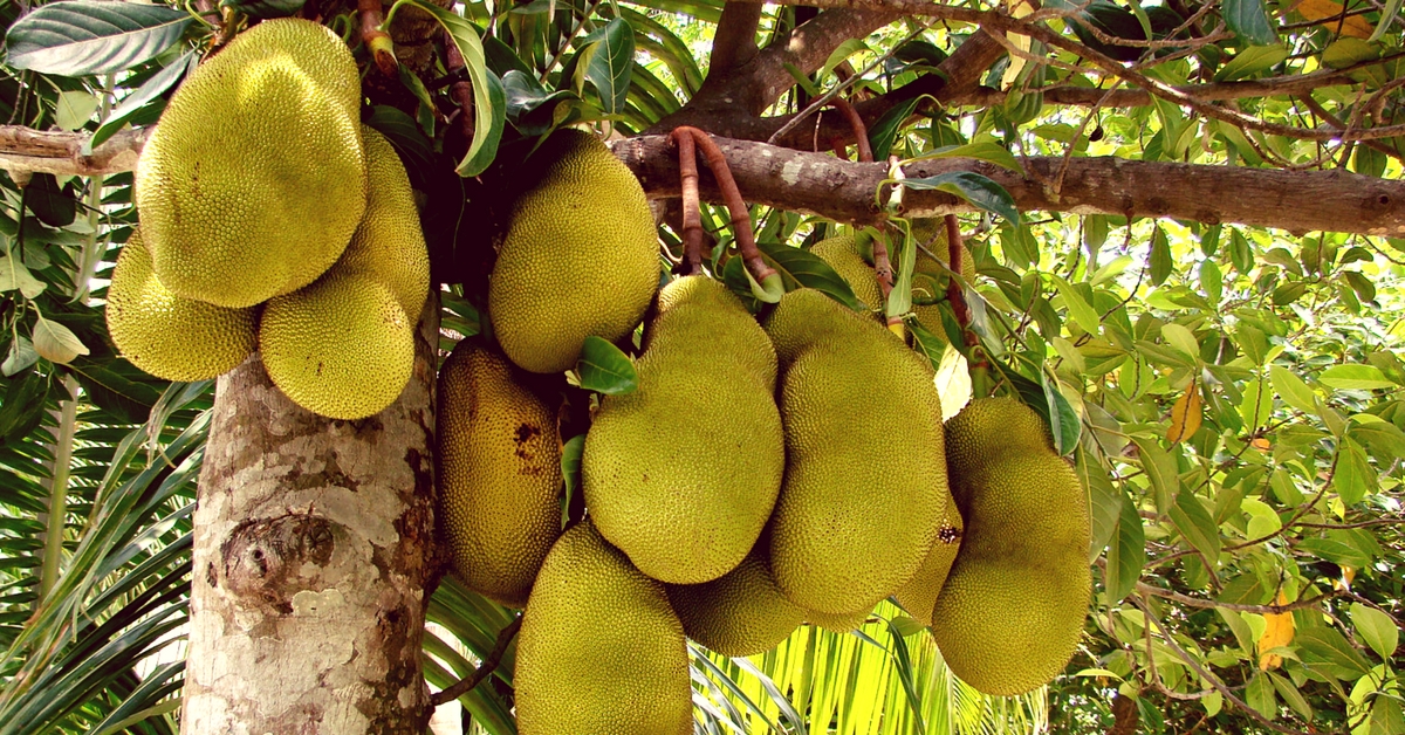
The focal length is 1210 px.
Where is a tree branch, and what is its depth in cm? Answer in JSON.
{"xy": [480, 666], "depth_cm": 163.3}
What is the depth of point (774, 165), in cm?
185.3
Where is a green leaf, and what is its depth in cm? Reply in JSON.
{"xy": [971, 191], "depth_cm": 169.3}
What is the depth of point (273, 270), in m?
1.308
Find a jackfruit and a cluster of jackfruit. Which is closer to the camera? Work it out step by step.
Jackfruit: pixel (851, 457), depth ≈ 155.5 cm
Cluster of jackfruit: pixel (275, 229), depth ≈ 129.5 cm
Comparison: 129.5 < 155.5
Closer to the camera: cluster of jackfruit
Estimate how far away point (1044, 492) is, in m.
1.741
